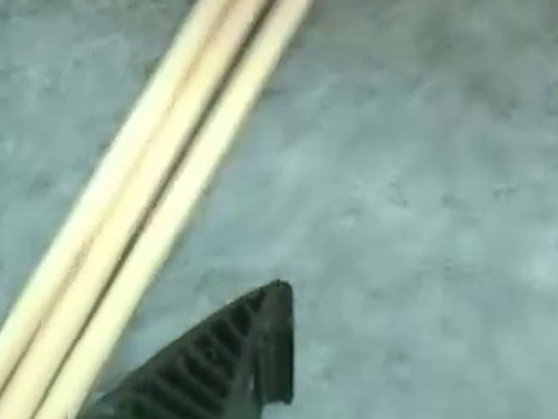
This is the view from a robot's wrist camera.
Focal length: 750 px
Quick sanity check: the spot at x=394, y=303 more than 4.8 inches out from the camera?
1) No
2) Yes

2)

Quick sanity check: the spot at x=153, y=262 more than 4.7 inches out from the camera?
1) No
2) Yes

2)

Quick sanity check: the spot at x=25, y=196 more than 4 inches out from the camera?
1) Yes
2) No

1)

